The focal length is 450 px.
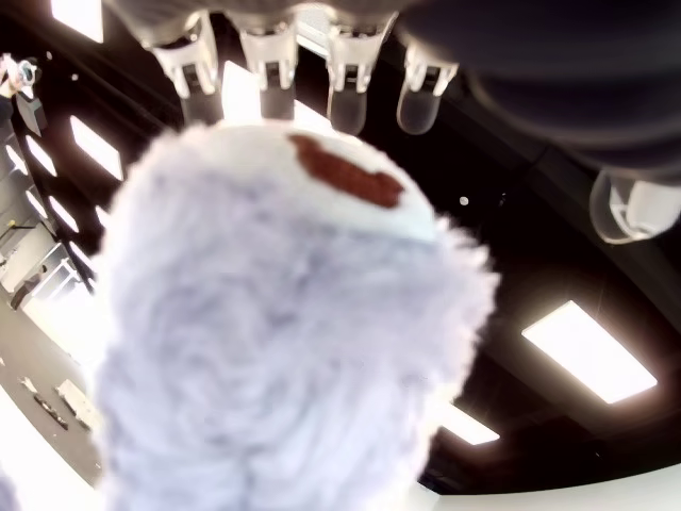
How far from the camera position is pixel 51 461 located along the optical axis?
0.336 meters
